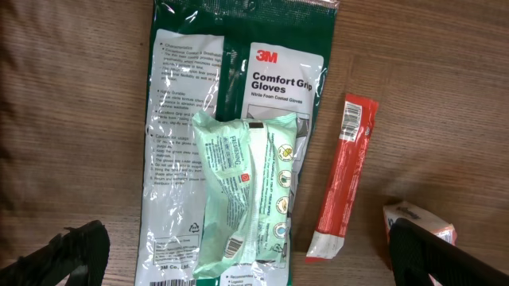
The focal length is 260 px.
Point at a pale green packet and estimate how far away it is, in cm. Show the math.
Pixel: (244, 145)
Opposite edges: (244, 119), (244, 262)
Size in the image = 262 - 119 = 143 px
Actual size ~ 10.8 cm
Distance from the camera = focal length * actual size / size in the image = 260 * 10.8 / 143 = 19.6 cm
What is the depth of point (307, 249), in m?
0.24
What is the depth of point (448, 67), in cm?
23.4
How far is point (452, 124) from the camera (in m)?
0.24
